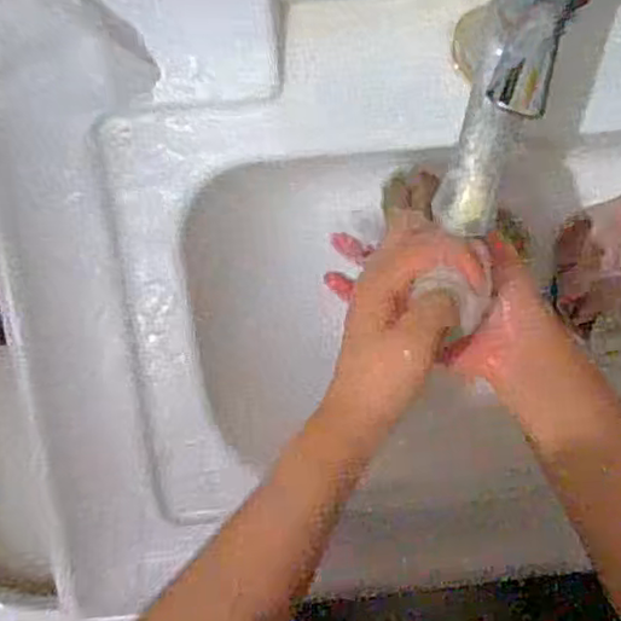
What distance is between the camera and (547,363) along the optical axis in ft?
1.42

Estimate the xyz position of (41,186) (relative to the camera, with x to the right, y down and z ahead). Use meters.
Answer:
(-0.151, -0.071, 0.471)

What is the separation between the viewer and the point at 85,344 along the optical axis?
1.634 feet

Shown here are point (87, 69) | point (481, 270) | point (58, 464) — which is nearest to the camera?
point (481, 270)

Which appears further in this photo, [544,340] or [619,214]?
[619,214]

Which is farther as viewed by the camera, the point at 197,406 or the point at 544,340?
the point at 197,406

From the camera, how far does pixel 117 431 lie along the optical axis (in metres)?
0.51

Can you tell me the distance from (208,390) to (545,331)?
221 millimetres

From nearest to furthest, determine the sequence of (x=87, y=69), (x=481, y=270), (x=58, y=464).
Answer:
(x=481, y=270) < (x=87, y=69) < (x=58, y=464)

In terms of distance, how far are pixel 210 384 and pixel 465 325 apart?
18.8cm

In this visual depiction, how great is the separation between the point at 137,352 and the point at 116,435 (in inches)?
2.15

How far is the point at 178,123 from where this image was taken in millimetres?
474

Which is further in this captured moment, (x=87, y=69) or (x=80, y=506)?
(x=80, y=506)

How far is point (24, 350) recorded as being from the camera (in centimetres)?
48.7

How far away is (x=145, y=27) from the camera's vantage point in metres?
0.45

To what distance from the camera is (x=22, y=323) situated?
1.583ft

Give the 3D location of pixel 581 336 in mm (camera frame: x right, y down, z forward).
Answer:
(198, 19, 544)

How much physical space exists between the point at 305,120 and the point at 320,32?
52mm

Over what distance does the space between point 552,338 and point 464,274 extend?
0.08 m

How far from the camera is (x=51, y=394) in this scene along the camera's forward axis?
49.7cm

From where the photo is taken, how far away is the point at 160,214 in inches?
19.25

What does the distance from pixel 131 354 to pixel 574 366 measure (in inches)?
10.73

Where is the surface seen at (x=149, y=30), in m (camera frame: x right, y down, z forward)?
(-0.089, -0.157, 0.452)
